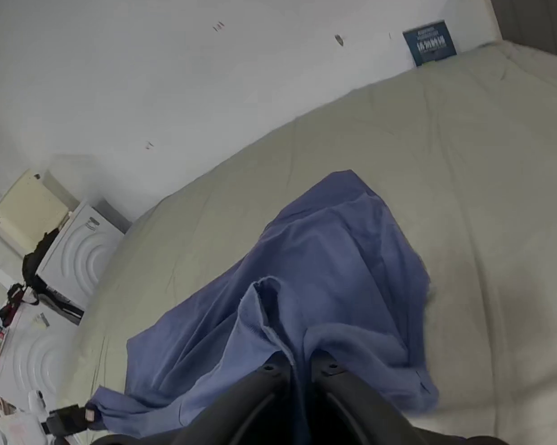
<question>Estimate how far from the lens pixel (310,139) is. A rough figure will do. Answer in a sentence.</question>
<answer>In this image, the depth of pixel (310,139) is roughly 67 cm.</answer>
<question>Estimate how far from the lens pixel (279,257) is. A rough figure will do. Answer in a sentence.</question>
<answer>In this image, the depth of pixel (279,257) is roughly 38 cm.</answer>
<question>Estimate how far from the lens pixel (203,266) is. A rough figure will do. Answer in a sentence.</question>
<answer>In this image, the depth of pixel (203,266) is roughly 55 cm.</answer>
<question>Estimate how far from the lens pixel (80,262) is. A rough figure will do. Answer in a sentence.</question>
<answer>In this image, the depth of pixel (80,262) is roughly 117 cm.</answer>
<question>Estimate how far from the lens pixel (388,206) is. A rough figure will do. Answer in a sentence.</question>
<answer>In this image, the depth of pixel (388,206) is roughly 35 cm.</answer>
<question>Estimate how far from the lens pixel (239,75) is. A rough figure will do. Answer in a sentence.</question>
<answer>In this image, the depth of pixel (239,75) is roughly 89 cm.</answer>
